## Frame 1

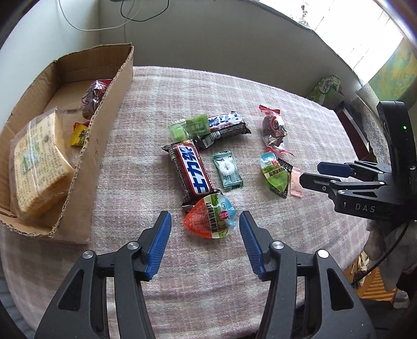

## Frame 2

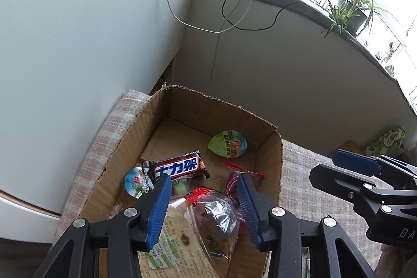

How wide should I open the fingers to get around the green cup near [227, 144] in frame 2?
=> 4.7 centimeters
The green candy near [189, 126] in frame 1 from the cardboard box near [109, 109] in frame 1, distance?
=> 9.3 centimeters
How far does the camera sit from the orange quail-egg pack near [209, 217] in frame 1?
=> 14.0 centimeters
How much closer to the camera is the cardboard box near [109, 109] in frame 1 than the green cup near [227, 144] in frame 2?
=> 10.4 centimeters
